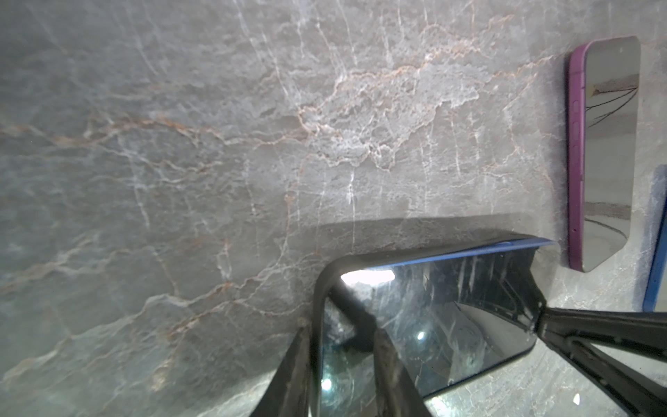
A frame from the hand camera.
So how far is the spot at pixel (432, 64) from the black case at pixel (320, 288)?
about 4.2 in
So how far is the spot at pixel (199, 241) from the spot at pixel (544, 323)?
about 7.5 in
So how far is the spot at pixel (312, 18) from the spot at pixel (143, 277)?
about 4.0 in
